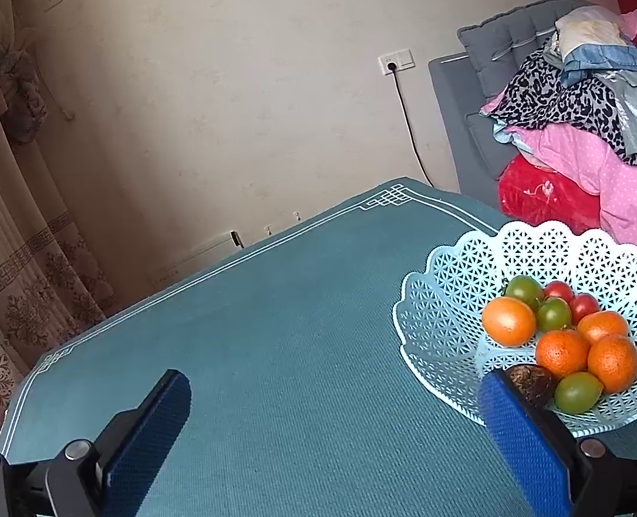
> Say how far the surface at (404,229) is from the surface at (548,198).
1088 millimetres
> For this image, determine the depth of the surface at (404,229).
465 millimetres
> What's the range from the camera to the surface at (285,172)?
1485 millimetres
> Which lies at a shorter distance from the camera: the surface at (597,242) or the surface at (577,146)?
the surface at (597,242)
